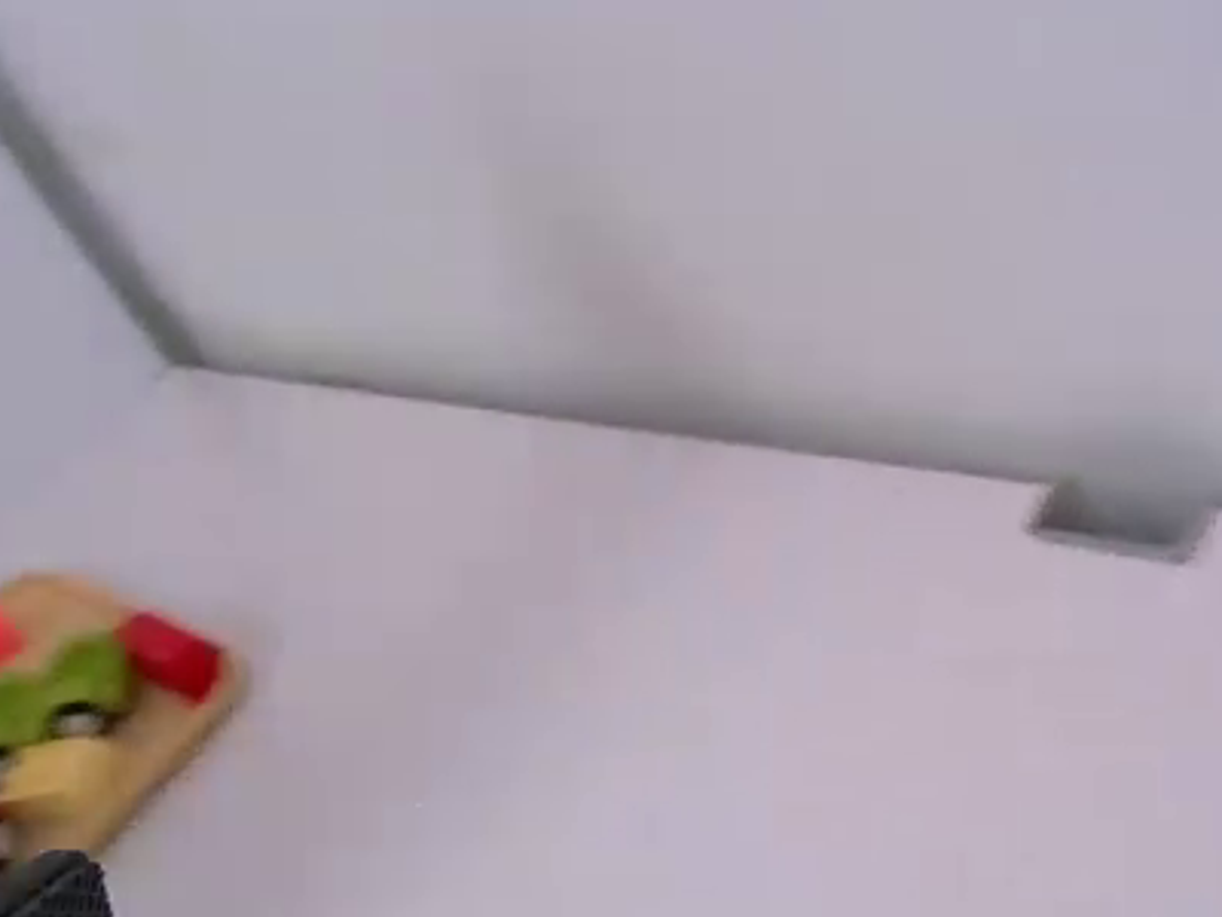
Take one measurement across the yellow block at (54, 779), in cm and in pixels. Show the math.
Actual span ≈ 3.6 cm
Edge pixels: (54, 741), (54, 817)
Apparent span = 817 - 741 = 76 px
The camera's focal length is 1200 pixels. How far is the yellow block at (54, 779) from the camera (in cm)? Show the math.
Distance from the camera = focal length * actual span / apparent span = 1200 * 3.6 / 76 = 56.8 cm
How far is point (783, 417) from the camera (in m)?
0.605
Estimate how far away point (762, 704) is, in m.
0.465
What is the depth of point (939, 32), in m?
0.416
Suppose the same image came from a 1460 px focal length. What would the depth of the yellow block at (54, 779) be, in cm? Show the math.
Distance from the camera = focal length * actual span / apparent span = 1460 * 3.6 / 76 = 69.2 cm
